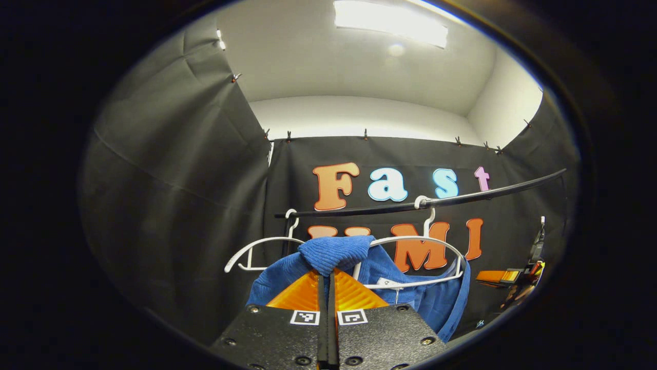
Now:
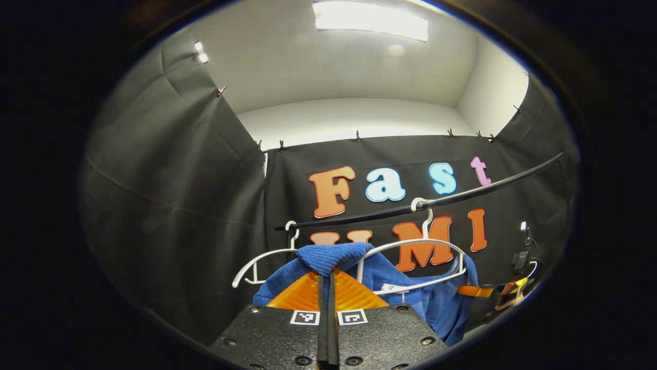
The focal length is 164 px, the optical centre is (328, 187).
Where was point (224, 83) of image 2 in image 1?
[239, 70]
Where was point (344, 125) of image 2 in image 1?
[352, 122]
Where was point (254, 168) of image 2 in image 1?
[259, 156]
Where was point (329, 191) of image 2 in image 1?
[332, 185]
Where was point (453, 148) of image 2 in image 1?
[459, 156]
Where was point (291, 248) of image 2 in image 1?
[289, 237]
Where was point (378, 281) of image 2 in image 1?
[374, 274]
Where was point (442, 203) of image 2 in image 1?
[445, 203]
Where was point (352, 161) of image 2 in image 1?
[357, 158]
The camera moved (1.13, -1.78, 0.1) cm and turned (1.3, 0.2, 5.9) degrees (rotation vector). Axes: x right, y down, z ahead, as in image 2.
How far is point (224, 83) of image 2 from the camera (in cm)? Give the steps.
Match in image 1: (239, 70)
Lens distortion: too large to triangulate
Estimated depth ≈ 154.0 cm
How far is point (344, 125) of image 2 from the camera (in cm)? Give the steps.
Match in image 1: (352, 122)
Lens distortion: too large to triangulate
Estimated depth ≈ 190.7 cm
